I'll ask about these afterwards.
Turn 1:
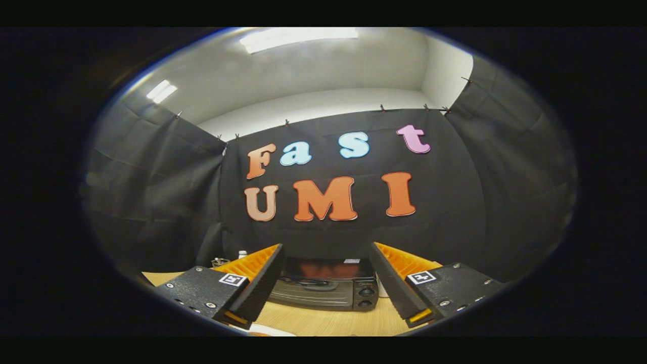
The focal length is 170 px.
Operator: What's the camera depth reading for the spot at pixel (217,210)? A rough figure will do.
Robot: 1.1 m or so.
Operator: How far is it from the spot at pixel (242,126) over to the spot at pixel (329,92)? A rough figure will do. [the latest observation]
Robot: approx 1.4 m
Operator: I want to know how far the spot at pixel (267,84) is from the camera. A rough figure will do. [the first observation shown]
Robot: About 1.8 m.
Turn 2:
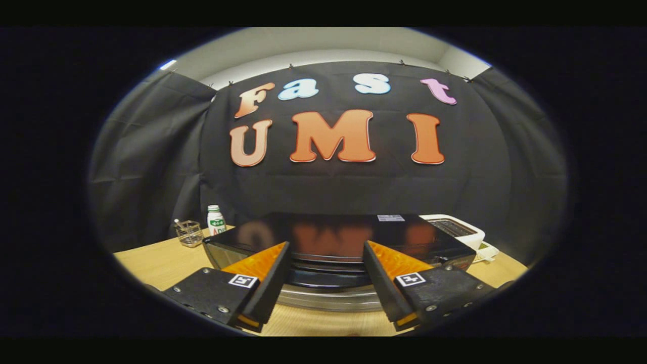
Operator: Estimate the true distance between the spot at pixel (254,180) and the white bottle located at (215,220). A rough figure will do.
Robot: 0.5 m
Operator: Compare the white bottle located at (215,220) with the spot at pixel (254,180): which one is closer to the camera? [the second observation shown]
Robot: The white bottle located at (215,220) is nearer the lens.
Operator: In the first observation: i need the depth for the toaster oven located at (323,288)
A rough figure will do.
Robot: The toaster oven located at (323,288) sits about 0.4 m away.
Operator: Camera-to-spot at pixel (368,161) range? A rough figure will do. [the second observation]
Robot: The depth is 0.7 m.
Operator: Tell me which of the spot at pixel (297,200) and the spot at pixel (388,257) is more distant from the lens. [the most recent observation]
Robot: It's the spot at pixel (297,200).
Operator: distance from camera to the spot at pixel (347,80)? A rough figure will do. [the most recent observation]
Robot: Roughly 0.7 m from the viewpoint.
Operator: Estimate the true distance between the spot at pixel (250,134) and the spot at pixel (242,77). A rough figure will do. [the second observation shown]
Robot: Roughly 0.6 m.
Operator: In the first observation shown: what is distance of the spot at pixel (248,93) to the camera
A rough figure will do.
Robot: Roughly 1.9 m.
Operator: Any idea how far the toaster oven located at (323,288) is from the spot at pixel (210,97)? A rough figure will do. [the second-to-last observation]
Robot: It's about 3.0 m.
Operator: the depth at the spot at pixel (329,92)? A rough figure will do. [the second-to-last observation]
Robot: Estimated at 2.0 m.
